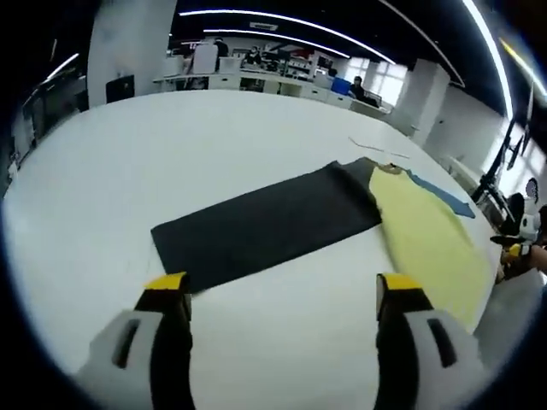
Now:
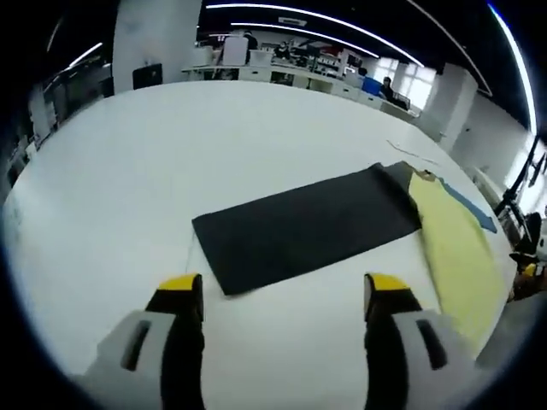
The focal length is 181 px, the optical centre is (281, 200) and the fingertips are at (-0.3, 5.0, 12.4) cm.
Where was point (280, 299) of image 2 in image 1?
[232, 297]
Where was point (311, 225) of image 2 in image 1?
[262, 226]
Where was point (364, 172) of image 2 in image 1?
[319, 172]
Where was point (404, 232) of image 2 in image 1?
[362, 228]
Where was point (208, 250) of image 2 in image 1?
[165, 258]
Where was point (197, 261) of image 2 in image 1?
[155, 269]
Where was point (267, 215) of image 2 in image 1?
[220, 220]
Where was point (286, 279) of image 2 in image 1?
[237, 279]
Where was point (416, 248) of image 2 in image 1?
[378, 241]
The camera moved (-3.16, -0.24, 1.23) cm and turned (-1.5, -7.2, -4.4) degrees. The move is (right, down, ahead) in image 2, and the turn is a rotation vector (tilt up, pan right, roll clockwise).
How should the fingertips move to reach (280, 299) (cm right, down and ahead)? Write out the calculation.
In image 1: (232, 297)
Lens distortion: too large to triangulate
Depth ≈ 13.2 cm
Right of the camera ≈ -0.1 cm
Down from the camera ≈ 8.1 cm
From the fingertips = (right, down, depth) - fingertips = (-0.1, 8.1, 13.2) - (-0.3, 5.0, 12.4) = (0.2, 3.1, 0.8) cm
Between the fingers? no
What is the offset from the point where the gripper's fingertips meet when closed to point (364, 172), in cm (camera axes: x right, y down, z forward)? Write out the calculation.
In image 1: (319, 172)
Lens distortion: too large to triangulate
Depth ≈ 29.4 cm
Right of the camera ≈ 14.6 cm
Down from the camera ≈ -4.8 cm
From the fingertips = (right, down, depth) - fingertips = (14.6, -4.8, 29.4) - (-0.3, 5.0, 12.4) = (14.9, -9.8, 17.0) cm
Between the fingers? no
